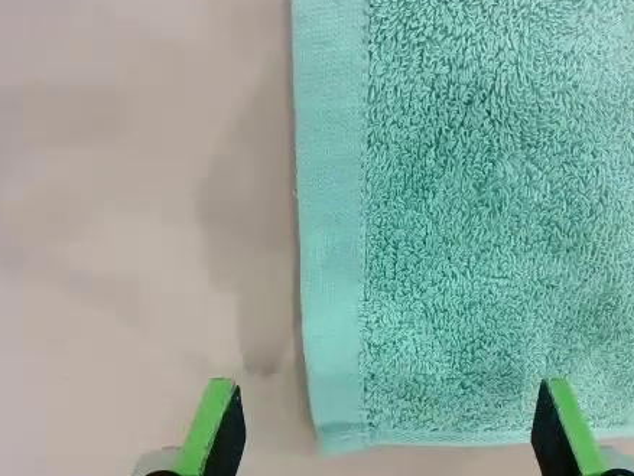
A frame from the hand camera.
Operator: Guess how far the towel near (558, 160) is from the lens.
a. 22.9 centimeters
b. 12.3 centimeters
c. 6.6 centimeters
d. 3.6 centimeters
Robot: b
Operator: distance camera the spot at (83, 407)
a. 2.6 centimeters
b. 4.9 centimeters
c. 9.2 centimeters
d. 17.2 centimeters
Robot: d
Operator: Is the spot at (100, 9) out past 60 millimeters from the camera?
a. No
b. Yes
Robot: b
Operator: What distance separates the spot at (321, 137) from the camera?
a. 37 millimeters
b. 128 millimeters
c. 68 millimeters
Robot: b
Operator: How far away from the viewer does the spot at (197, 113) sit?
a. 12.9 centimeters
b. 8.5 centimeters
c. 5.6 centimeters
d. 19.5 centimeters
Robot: a
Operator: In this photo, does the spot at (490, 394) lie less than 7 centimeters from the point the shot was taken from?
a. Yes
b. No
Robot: b
